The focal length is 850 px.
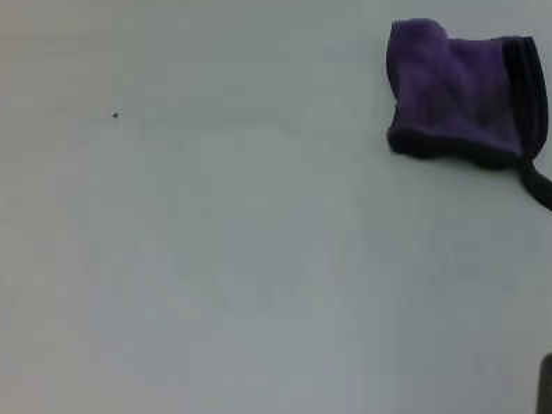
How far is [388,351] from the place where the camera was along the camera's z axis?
49.4 cm

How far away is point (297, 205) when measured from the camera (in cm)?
55.1

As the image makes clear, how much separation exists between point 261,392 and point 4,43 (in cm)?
33.8

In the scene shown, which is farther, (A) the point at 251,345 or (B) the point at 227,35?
(B) the point at 227,35

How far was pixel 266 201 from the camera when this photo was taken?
1.821 ft

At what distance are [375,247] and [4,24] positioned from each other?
33.8cm

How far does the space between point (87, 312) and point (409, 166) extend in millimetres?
225

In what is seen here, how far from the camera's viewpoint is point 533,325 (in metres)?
0.496

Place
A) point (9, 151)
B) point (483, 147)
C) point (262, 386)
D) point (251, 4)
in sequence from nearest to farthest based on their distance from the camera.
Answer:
point (262, 386) → point (483, 147) → point (9, 151) → point (251, 4)

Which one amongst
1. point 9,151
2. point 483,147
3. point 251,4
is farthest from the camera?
point 251,4

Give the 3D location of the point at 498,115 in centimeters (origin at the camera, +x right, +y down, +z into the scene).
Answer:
(14.8, -6.1, 55.8)

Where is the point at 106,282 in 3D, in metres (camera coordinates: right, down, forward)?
(-0.105, 0.046, 0.533)

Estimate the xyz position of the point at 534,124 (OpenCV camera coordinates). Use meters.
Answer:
(0.171, -0.054, 0.553)

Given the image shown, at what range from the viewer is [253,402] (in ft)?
1.593

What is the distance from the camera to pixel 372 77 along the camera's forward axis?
604 millimetres

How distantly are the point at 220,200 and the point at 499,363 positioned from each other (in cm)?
20.3

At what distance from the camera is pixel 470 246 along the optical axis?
1.727ft

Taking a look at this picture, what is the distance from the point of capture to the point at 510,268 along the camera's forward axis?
516 mm

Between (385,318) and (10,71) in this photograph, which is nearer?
(385,318)

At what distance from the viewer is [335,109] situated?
0.591 m

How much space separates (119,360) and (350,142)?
20.7 cm

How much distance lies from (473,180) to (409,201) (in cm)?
4.5
